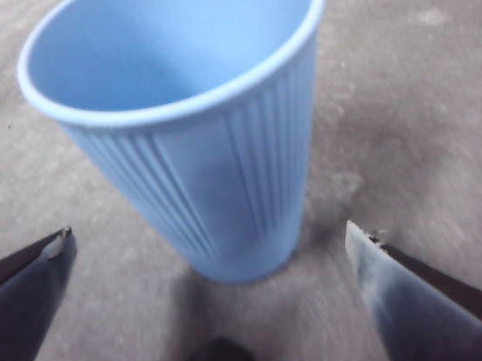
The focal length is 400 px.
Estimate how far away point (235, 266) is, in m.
0.15
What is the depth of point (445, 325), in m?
0.09
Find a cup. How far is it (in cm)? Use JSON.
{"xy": [171, 67], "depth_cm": 16.0}
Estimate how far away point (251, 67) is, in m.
0.15
